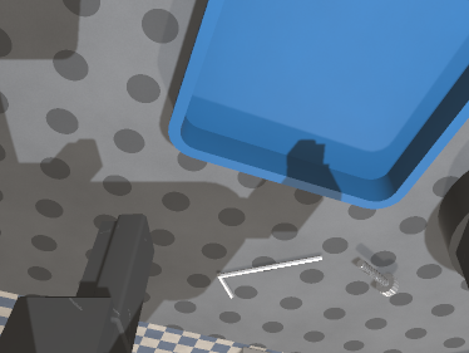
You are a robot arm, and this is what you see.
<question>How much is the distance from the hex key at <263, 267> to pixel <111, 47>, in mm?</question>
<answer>176 mm</answer>
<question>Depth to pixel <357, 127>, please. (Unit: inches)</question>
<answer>9.7 in</answer>
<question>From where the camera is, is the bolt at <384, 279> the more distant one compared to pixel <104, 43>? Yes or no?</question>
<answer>Yes</answer>
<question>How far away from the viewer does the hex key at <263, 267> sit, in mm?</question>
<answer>328 mm</answer>
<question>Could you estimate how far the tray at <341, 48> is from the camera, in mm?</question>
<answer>216 mm</answer>
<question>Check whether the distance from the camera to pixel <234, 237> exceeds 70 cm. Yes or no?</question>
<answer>No</answer>
